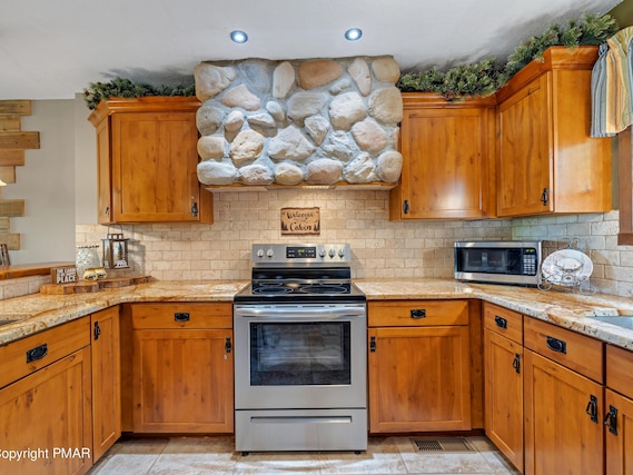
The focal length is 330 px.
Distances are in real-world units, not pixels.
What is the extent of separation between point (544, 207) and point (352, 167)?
1165 mm

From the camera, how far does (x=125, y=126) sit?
235 centimetres

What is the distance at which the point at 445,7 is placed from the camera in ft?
6.01

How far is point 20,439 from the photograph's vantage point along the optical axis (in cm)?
129

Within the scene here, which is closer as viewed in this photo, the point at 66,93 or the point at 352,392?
the point at 352,392

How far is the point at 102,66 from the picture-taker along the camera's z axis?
7.38 ft

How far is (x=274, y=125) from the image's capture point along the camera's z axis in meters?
2.28

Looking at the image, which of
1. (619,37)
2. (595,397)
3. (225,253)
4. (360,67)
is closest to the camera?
(595,397)

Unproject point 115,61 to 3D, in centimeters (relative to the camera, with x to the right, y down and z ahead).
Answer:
(-139, -121, 220)

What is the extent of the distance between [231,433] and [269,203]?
5.47 feet

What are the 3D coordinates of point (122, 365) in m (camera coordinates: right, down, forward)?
(-1.21, 0.80, 1.99)

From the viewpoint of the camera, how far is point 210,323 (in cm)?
202

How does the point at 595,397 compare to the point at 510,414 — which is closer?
the point at 595,397

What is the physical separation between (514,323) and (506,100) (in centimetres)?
149

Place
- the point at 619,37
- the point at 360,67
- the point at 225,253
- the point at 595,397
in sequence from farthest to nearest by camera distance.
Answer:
the point at 225,253 → the point at 360,67 → the point at 619,37 → the point at 595,397

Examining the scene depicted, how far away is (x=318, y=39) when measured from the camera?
2.07 m

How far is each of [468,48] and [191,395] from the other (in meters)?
2.89

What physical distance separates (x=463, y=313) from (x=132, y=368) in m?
2.09

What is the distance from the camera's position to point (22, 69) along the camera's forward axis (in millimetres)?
2254

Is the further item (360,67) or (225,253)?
(225,253)

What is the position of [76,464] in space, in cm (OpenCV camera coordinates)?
(-121, 114, 160)

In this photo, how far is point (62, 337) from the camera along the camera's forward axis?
1.52 meters

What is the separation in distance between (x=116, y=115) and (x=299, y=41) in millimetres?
1432
